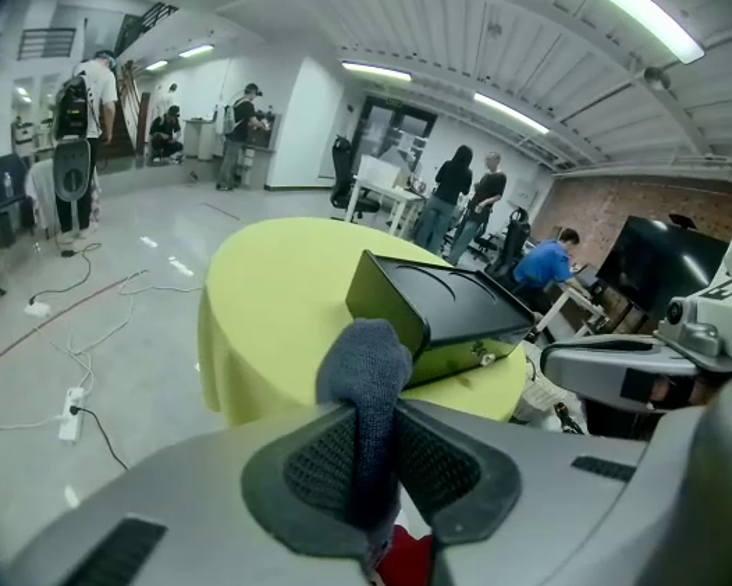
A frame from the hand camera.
**Question:** When you look at this photo, can you tell me which of the two, the point at x=349, y=426 or the point at x=412, y=119, is positioned farther away from the camera that took it?
**Answer:** point at x=412, y=119

**Question:** The point at x=483, y=171 or the cloth at pixel x=363, y=376, which one's closer?
**Answer:** cloth at pixel x=363, y=376

**Question:** Work out how far the box at pixel x=447, y=309 is from the camera's viewpoint. Use m. Just the number.
**Answer:** 0.22

**Question:** is the point at x=358, y=203 further away than 4 meters from cam
Reply YES or NO.
**Answer:** NO

